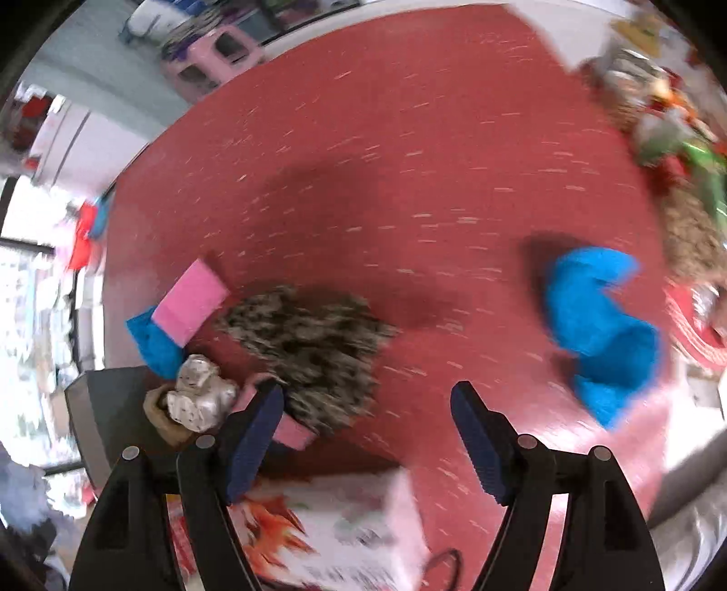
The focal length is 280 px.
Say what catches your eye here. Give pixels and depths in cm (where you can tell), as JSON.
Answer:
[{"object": "leopard-print cloth", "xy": [314, 346]}, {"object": "blue cloth", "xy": [600, 328], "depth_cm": 12.5}, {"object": "pink sponge", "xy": [191, 307], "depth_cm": 20.7}]

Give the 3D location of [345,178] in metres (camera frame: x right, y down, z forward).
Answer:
(-0.017, -0.106, 0.207)

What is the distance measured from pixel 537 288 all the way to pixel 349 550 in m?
0.207

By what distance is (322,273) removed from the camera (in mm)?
208

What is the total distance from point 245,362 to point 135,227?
330 millimetres

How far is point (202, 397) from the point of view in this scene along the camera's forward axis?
202 mm

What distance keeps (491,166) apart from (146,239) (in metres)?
0.426

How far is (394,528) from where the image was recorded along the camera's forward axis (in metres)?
0.132

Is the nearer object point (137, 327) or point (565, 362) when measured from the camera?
point (565, 362)

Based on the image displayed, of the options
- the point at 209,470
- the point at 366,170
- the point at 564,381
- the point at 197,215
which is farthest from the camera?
the point at 197,215

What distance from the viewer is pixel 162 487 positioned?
0.184 feet

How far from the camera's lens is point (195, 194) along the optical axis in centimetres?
26.7

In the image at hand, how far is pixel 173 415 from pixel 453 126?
0.337 meters

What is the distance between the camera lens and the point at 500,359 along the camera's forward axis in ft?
0.550

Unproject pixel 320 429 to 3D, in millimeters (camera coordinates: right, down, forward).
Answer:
(-35, 89, 195)

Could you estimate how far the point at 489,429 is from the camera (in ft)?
0.249

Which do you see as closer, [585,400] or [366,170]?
[585,400]

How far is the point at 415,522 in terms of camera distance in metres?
0.168
